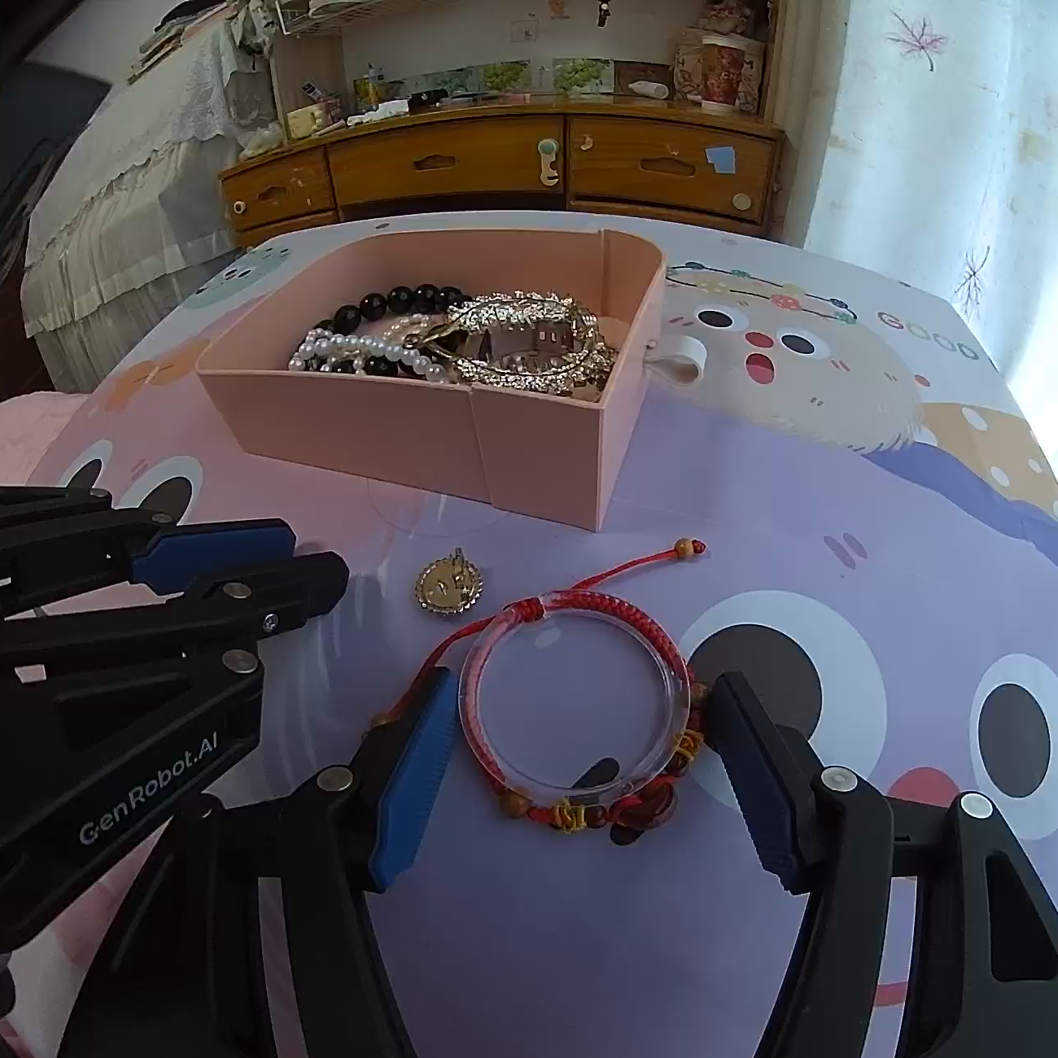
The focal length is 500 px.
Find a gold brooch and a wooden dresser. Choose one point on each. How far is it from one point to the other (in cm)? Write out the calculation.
Gold brooch: at (446, 584), depth ≈ 14.1 cm
Wooden dresser: at (548, 172), depth ≈ 66.3 cm
Gap in the image plane ≈ 66.8 cm
Depth gap = 66.3 - 14.1 = 52.2 cm
Distance = sqrt(gap in the image plane^2 + depth gap^2) = sqrt(66.8^2 + 52.2^2) = 84.8 cm
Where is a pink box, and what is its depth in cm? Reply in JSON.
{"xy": [369, 416], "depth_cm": 14.1}
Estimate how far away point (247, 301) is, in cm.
27.7
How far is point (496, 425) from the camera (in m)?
0.129
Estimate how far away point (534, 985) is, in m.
0.084
